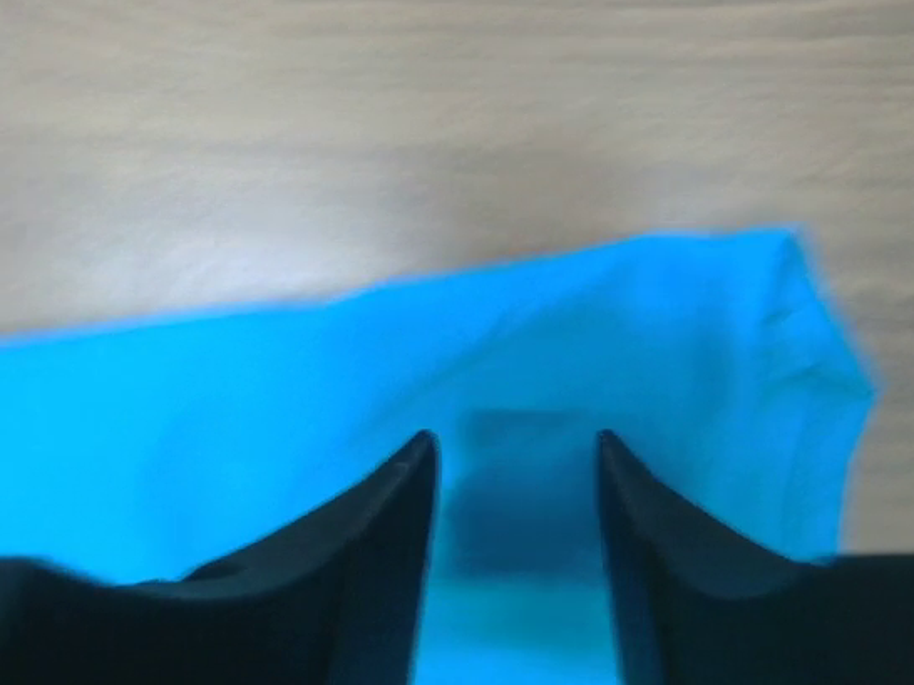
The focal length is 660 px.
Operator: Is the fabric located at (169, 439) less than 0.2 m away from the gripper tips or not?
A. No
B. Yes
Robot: B. Yes
